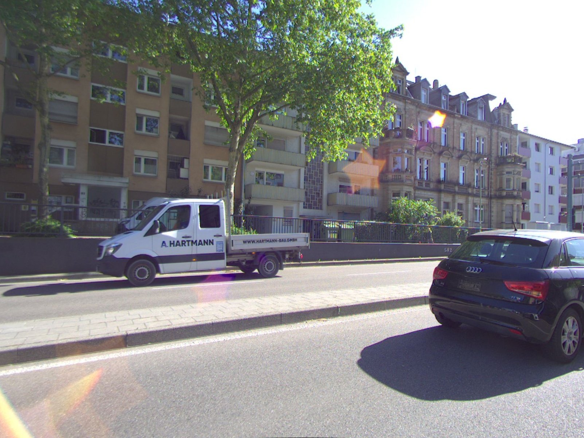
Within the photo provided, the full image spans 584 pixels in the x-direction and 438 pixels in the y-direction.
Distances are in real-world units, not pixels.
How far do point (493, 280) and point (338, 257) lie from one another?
42.2ft

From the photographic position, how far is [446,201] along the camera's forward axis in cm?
4055

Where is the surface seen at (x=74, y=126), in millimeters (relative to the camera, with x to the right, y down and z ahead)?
(-13717, -5640, 23328)

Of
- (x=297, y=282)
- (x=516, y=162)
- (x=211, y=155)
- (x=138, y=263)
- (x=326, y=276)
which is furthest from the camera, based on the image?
(x=516, y=162)

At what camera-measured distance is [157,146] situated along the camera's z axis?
84.2 ft

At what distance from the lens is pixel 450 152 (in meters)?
40.8

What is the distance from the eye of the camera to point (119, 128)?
24.6 metres

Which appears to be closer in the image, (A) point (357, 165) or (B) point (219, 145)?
(B) point (219, 145)

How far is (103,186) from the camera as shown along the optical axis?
73.3ft

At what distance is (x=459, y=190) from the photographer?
133 feet

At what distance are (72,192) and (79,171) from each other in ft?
8.11

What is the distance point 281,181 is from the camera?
3025 cm

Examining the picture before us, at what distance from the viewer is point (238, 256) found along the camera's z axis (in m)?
10.8

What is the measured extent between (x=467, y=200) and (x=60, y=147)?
39.6 metres

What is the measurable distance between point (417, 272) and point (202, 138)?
25.1 metres

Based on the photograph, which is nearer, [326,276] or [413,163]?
[326,276]

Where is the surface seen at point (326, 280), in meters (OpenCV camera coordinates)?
(0.94, 1.60, 9.65)

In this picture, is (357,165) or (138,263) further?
(357,165)

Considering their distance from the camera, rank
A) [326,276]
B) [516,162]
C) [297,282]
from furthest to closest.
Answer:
[516,162]
[326,276]
[297,282]

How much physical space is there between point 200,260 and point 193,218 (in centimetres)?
117

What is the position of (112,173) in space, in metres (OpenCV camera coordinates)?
(-11.90, -2.92, 24.43)

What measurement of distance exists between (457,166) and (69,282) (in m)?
41.2

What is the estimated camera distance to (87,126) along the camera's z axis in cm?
2390
